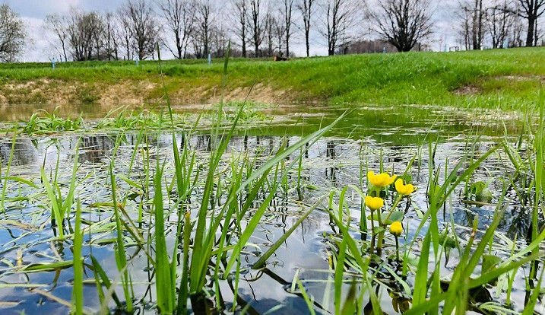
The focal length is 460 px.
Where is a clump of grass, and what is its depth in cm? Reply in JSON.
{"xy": [51, 122], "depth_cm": 417.8}
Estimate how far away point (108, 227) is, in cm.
159.4
